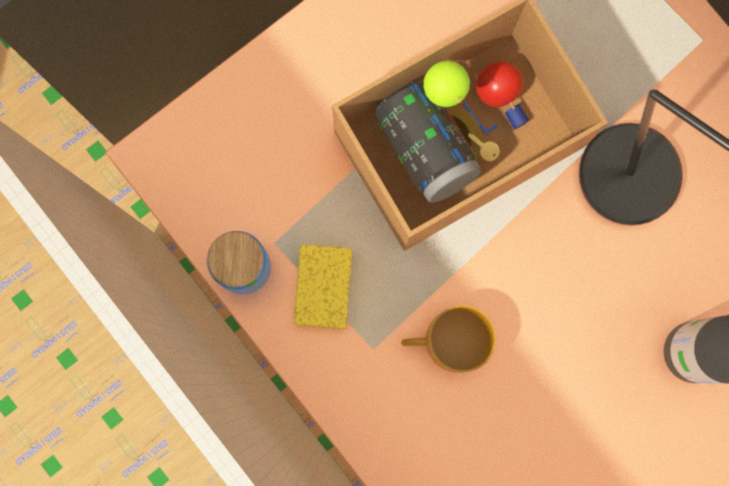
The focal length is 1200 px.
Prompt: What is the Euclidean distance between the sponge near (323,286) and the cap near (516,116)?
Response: Somewhere around 0.37 m.

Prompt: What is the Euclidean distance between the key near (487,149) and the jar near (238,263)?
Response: Somewhere around 0.38 m.

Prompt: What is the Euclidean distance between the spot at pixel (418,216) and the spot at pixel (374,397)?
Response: Somewhere around 0.26 m.

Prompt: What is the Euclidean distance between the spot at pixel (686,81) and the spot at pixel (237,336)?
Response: Somewhere around 1.12 m.

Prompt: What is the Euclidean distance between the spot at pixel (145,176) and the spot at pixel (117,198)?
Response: Somewhere around 0.80 m.

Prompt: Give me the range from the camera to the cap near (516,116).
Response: About 1.71 m.

